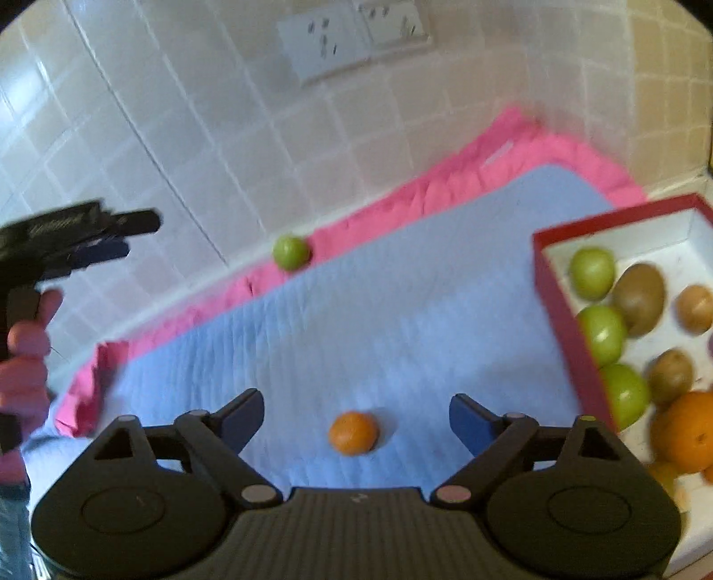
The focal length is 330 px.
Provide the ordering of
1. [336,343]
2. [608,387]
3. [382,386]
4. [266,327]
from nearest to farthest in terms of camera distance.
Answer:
[608,387] → [382,386] → [336,343] → [266,327]

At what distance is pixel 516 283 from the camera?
0.964ft

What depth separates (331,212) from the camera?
1.427ft

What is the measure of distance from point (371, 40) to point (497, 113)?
0.203 metres

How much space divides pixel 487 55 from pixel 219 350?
504 millimetres

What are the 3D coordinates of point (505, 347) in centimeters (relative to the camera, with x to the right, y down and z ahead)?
(12.2, 2.7, 26.0)

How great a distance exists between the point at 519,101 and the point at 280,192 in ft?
1.182

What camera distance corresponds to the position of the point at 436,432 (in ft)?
0.777

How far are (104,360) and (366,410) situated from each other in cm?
46.5

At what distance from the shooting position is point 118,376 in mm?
403

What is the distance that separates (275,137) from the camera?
1.145 feet

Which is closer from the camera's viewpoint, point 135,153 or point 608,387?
point 608,387

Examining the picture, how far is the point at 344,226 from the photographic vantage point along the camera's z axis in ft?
1.379

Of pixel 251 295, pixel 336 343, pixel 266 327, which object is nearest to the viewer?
pixel 336 343

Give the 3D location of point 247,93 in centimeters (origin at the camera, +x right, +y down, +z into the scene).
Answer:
(-12.7, -25.1, 30.1)

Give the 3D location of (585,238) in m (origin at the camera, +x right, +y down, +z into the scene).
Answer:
(0.193, -0.066, 0.232)

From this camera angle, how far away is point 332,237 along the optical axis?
41.8 centimetres

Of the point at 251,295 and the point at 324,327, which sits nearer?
the point at 324,327

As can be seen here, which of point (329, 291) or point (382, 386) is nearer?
point (382, 386)

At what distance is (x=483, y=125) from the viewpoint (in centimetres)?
38.5

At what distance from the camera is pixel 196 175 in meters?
0.354

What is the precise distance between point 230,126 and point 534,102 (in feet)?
1.363

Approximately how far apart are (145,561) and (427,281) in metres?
0.325
